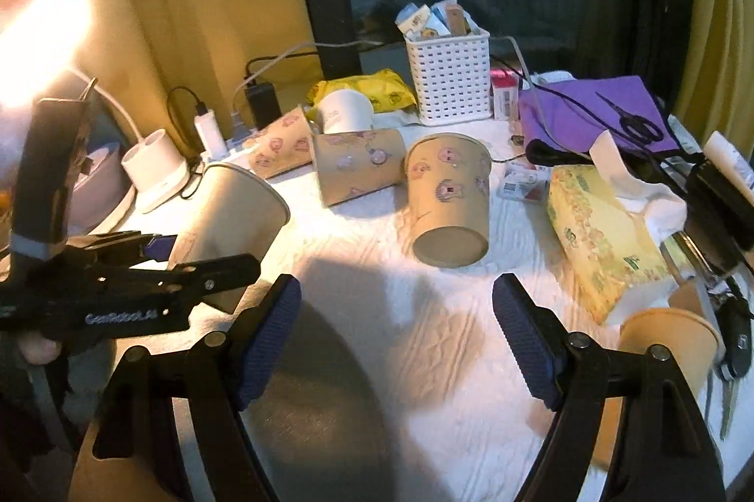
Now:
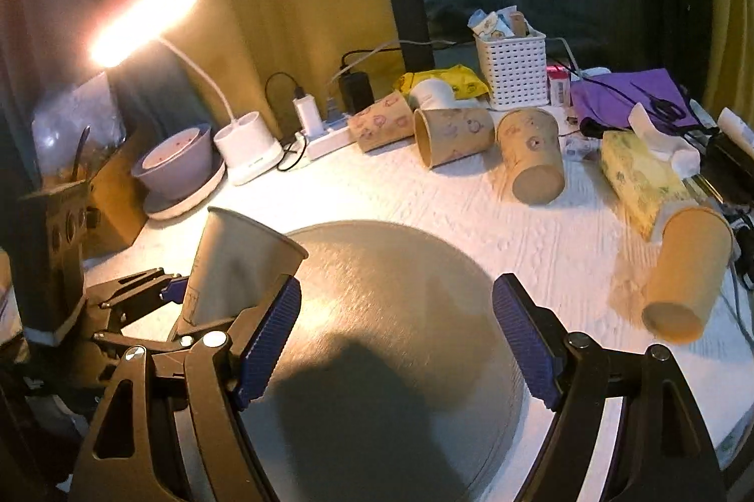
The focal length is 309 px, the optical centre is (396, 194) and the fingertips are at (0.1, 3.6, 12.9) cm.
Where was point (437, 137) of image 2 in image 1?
[328, 172]
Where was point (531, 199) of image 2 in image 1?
[443, 261]
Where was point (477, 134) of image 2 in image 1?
[383, 166]
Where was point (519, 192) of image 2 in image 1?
[425, 254]
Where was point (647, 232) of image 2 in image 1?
[600, 315]
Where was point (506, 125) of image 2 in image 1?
[415, 158]
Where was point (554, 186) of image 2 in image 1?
[474, 247]
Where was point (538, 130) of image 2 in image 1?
[456, 169]
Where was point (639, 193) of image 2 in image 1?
[595, 266]
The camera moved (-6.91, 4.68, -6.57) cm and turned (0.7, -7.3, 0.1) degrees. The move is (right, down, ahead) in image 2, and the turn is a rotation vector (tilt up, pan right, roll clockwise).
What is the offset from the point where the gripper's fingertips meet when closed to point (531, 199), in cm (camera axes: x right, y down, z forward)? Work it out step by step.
Match in image 1: (443, 261)
Lens distortion: small
With the camera's turn undone = (443, 261) rotated by (-0.7, 7.3, -0.1) degrees = (485, 267)
Parallax in y = 267 - 199 = 68 px
Pixels from centre = 267 - 194 = 73 px
Depth = (focal length · move down - pixels from centre · move ahead) / parallax = (309 · 4.68 - 73 · (-6.57)) / 68 = (1446.12 - (-479.61)) / 68 = 1925.73 / 68 = 28.3 cm
Right of the camera ≈ 13.3 cm
Down from the camera ≈ 0.5 cm
From the fingertips = (right, down, depth) - fingertips = (13.3, 0.5, 28.3) - (0.1, 3.6, 12.9) = (13.2, -3.1, 15.4) cm
Between the fingers? no
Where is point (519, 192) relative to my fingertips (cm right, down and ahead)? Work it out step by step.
Match in image 1: (425, 254)
Lens distortion: small
With the camera's turn undone = (425, 254) rotated by (-0.7, 7.3, -0.1) degrees = (466, 259)
Parallax in y = 259 - 192 = 67 px
Pixels from centre = 259 - 194 = 65 px
Depth = (focal length · move down - pixels from centre · move ahead) / parallax = (309 · 4.68 - 65 · (-6.57)) / 67 = (1446.12 - (-427.05)) / 67 = 1873.17 / 67 = 28.0 cm
Right of the camera ≈ 11.9 cm
Down from the camera ≈ -0.2 cm
From the fingertips = (right, down, depth) - fingertips = (11.9, -0.2, 28.0) - (0.1, 3.6, 12.9) = (11.8, -3.8, 15.1) cm
Between the fingers? no
